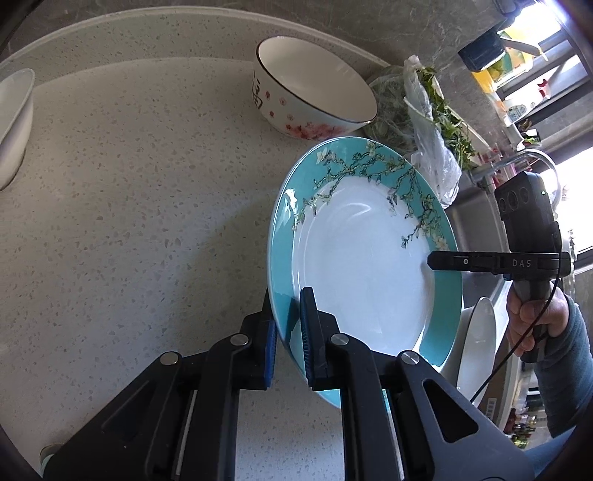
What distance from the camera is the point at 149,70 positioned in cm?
15.6

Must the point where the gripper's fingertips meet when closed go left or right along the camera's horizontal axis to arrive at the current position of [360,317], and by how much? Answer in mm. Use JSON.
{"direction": "right", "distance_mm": 51}

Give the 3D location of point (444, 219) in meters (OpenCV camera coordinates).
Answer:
(0.164, -0.023, 0.202)

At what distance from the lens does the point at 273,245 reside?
0.110 meters

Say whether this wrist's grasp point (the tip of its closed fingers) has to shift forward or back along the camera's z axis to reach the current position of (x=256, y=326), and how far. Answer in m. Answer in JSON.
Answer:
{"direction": "back", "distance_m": 0.038}

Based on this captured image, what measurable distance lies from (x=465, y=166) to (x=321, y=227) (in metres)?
0.301

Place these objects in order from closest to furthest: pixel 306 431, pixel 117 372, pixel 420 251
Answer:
pixel 117 372 → pixel 306 431 → pixel 420 251

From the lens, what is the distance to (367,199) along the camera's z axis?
0.183m

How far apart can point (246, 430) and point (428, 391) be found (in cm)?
13.7

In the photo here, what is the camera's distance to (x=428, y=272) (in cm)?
19.7

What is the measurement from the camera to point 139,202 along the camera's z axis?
0.135 meters

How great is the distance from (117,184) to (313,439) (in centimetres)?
25.5

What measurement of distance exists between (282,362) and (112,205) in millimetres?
167

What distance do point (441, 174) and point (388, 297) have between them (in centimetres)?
15.5

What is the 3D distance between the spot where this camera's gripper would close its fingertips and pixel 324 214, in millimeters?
67

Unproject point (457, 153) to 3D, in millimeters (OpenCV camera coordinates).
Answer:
(223, -118, 228)

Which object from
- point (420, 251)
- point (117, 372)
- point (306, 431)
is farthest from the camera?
point (420, 251)

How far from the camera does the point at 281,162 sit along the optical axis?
200mm

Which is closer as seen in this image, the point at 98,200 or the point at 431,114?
the point at 98,200

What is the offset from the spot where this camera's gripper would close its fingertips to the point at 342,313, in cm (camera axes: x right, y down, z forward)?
(3.6, 1.4, 1.7)

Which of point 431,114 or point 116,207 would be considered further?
point 431,114

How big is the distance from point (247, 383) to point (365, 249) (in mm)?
137

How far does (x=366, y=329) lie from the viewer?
0.496ft

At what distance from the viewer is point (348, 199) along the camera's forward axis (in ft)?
0.570

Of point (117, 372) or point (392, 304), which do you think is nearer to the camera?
point (117, 372)

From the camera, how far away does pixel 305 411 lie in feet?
0.483

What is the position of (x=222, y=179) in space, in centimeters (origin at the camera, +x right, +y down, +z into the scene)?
(-5.2, -4.9, 16.9)
